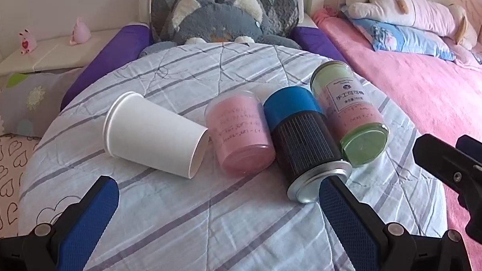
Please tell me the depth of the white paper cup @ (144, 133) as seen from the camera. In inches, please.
Roughly 8.7 inches
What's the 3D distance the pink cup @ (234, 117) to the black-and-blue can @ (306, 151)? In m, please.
Roughly 0.077 meters
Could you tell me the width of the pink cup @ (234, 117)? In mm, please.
Roughly 54 millimeters
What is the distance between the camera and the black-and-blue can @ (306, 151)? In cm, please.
Roughly 19.7 centimeters
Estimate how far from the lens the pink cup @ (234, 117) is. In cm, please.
Roughly 23.5 centimeters
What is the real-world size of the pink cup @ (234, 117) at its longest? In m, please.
Roughly 0.086 meters
